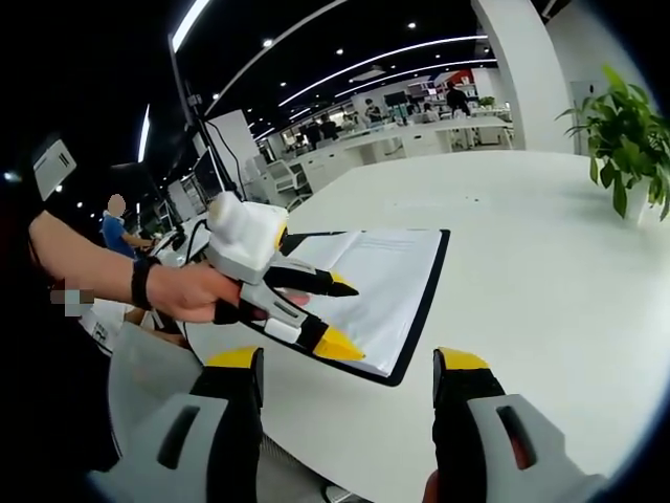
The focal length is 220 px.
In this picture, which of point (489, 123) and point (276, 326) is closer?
point (276, 326)

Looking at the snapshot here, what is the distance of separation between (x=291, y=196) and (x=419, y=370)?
3.623 metres

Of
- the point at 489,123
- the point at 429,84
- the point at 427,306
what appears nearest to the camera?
the point at 427,306

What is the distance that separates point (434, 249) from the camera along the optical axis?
14.52 inches

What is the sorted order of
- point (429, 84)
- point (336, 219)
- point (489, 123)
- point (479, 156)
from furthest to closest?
point (429, 84) > point (489, 123) > point (479, 156) > point (336, 219)

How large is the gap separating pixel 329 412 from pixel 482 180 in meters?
0.685

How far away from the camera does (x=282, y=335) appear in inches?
7.34

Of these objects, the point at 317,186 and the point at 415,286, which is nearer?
the point at 415,286

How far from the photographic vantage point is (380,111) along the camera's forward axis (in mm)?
5049

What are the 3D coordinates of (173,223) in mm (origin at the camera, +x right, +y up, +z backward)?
(-1157, 223, -1168)

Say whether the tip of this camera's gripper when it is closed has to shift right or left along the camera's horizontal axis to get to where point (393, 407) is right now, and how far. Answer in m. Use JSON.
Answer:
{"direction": "right", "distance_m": 0.048}

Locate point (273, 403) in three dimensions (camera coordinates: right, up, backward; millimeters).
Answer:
(-91, -192, -232)

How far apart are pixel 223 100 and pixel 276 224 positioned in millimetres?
5193

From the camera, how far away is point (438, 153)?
6.695ft

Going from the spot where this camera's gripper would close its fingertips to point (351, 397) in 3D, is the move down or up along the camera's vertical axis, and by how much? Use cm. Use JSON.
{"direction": "down", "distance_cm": 9.8}

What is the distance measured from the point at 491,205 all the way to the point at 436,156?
61.5 centimetres

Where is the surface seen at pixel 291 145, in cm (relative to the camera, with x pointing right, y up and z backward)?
(-131.7, 282.3, -500.8)

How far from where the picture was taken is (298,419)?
0.675 ft

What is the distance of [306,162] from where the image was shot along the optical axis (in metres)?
2.925

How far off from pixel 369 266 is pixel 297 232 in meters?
0.361

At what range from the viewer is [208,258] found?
191 mm

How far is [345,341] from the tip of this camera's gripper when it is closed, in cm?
7.6

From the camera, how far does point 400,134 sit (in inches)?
84.22

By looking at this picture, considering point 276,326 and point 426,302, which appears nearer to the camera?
point 276,326

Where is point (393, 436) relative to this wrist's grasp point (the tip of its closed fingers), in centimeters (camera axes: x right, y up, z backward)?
(4.5, -11.5, -3.5)

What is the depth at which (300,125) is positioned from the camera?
16.574 ft

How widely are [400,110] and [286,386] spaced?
6.223 meters
